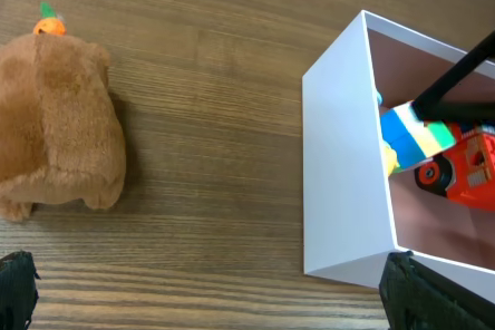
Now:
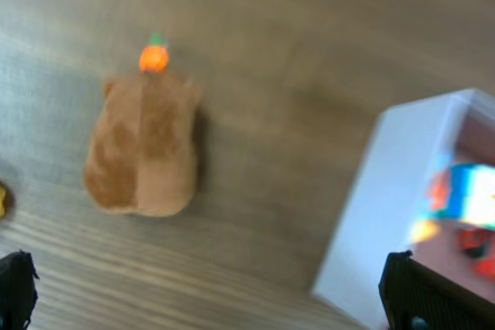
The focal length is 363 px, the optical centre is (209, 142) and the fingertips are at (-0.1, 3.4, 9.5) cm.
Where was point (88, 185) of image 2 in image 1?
out of view
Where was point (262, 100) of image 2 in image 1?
[180, 82]
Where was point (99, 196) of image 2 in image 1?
out of view
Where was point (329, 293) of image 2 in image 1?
[324, 267]
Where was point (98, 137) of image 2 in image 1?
out of view
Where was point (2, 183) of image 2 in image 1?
out of view
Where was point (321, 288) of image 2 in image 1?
[311, 265]
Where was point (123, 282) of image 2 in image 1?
[57, 319]
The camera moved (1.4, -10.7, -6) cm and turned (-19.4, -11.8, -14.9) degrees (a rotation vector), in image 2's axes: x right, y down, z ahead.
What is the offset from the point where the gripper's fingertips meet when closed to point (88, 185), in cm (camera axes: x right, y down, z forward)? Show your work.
Match in image 1: out of view, so can't triangulate
Estimated depth: about 24.2 cm
Right of the camera = (x - centre x) * depth / focal length = (88 - 209) * 24.2 / 363 = -8.1 cm
Down from the camera = (y - centre y) * depth / focal length = (185 - 142) * 24.2 / 363 = 2.9 cm
Offset = (right, down, depth) - fingertips = (-8.1, 2.9, 24.2) - (-0.1, 3.4, 9.5) = (-8.0, -0.5, 14.7) cm
Would closing now pinch that exact spot? no
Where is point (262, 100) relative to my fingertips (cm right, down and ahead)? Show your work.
Match in image 1: (180, 82)
Lens distortion: small
Without the rotation = (180, 82) rotated by (19.4, 11.8, 14.9) degrees = (292, -54)
Disparity in y = -54 - 100 = -154 px
Pixels from centre = -54 - 142 = -196 px
Depth = (focal length * move down - pixels from centre * move ahead) / disparity = (363 * (-10.7) - (-196) * (-6)) / (-154) = (-3884.1 - 1176) / (-154) = -5060.1 / (-154) = 32.9 cm
Right of the camera = (x - centre x) * depth / focal length = (262 - 209) * 32.9 / 363 = 4.8 cm
Down from the camera = (y - centre y) * depth / focal length = (100 - 142) * 32.9 / 363 = -3.8 cm
Offset = (right, down, depth) - fingertips = (4.8, -3.8, 32.9) - (-0.1, 3.4, 9.5) = (4.9, -7.2, 23.4) cm
Would closing now pinch that exact spot? no
